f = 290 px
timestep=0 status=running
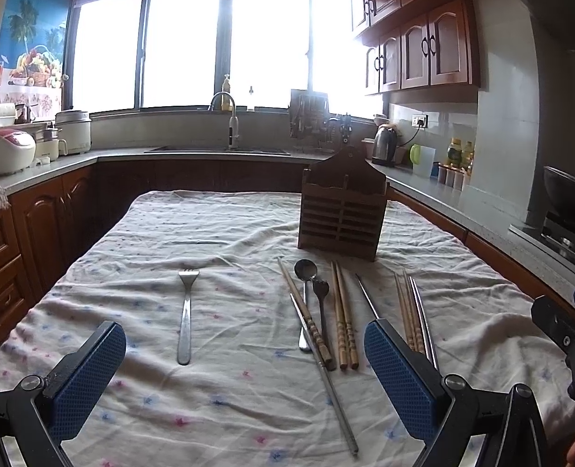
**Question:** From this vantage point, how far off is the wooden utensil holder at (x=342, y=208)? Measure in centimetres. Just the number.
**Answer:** 47.7

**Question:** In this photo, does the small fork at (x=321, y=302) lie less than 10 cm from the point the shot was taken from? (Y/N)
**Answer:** N

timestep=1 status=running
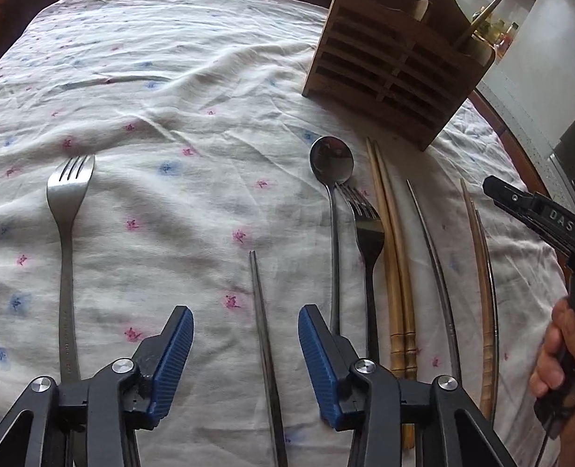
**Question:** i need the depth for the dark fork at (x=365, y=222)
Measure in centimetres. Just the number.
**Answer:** 17.2

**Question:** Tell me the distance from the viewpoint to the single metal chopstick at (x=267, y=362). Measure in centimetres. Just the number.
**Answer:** 12.6

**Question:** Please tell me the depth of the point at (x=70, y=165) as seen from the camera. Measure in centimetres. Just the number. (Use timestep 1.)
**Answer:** 13.6

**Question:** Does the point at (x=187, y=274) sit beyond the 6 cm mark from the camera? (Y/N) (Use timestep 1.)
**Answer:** Y

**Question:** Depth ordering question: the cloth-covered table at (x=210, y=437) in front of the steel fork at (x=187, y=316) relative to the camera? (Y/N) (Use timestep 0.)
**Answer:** Y

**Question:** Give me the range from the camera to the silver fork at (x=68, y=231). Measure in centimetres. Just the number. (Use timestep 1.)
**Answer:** 11.8

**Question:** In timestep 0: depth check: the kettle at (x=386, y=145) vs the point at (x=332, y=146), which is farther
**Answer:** point at (x=332, y=146)

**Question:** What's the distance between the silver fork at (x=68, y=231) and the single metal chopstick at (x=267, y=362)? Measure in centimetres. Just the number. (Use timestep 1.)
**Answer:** 12.1

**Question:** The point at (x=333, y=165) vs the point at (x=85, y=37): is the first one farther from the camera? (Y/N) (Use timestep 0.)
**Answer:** N

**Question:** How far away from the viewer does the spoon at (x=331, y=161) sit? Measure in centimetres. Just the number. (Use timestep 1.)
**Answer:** 19.6

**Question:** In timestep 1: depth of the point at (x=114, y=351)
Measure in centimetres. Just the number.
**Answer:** 10.4

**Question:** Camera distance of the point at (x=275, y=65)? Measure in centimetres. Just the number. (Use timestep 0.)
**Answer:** 193.9

